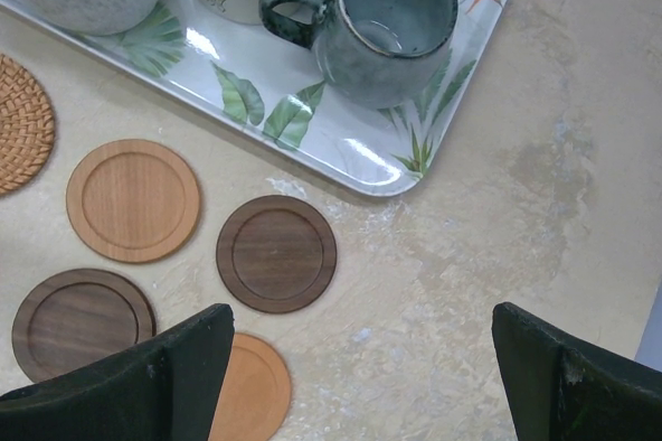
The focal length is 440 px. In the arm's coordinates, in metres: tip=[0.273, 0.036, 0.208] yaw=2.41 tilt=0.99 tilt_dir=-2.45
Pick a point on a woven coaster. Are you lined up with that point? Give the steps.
Woven coaster: at (26, 110)
Going straight down, the gripper lands at: (311, 304)
Offset right in the image ≈ -0.200 m
Offset up in the image ≈ 0.136 m
Image right, in the arm's axes = (cos(yaw), sin(yaw)) = (cos(2.41), sin(2.41)) = (-0.744, 0.668)
Image up, in the arm's axes = (-sin(yaw), cos(yaw)) = (-0.668, -0.744)
Move = offset right × image right + offset up × image up = -0.200 × (-0.744, 0.668) + 0.136 × (-0.668, -0.744) = (0.058, -0.235) m
New position = tip + move = (0.273, 0.036) + (0.058, -0.235) = (0.331, -0.199) m
Length of the move = √(0.058² + (-0.235)²) = 0.242 m
Lined up (within 0.02 m)? 0.242 ≥ 0.02, so no
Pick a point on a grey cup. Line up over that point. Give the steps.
Grey cup: at (351, 39)
Going straight down, the gripper lands at: (311, 304)
Offset right in the image ≈ 0.016 m
Offset up in the image ≈ 0.162 m
Image right, in the arm's axes = (cos(yaw), sin(yaw)) = (cos(2.41), sin(2.41)) = (-0.744, 0.668)
Image up, in the arm's axes = (-sin(yaw), cos(yaw)) = (-0.668, -0.744)
Move = offset right × image right + offset up × image up = 0.016 × (-0.744, 0.668) + 0.162 × (-0.668, -0.744) = (-0.120, -0.110) m
New position = tip + move = (0.273, 0.036) + (-0.120, -0.110) = (0.153, -0.074) m
Length of the move = √((-0.120)² + (-0.110)²) = 0.163 m
Lined up to begin with (within 0.02 m)? 0.163 ≥ 0.02, so no
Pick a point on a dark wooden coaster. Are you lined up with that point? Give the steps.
Dark wooden coaster: at (276, 253)
Going straight down, the gripper lands at: (311, 304)
Offset right in the image ≈ -0.027 m
Offset up in the image ≈ 0.039 m
Image right, in the arm's axes = (cos(yaw), sin(yaw)) = (cos(2.41), sin(2.41)) = (-0.744, 0.668)
Image up, in the arm's axes = (-sin(yaw), cos(yaw)) = (-0.668, -0.744)
Move = offset right × image right + offset up × image up = -0.027 × (-0.744, 0.668) + 0.039 × (-0.668, -0.744) = (-0.006, -0.047) m
New position = tip + move = (0.273, 0.036) + (-0.006, -0.047) = (0.267, -0.011) m
Length of the move = √((-0.006)² + (-0.047)²) = 0.047 m
Lined up (within 0.02 m)? 0.047 ≥ 0.02, so no
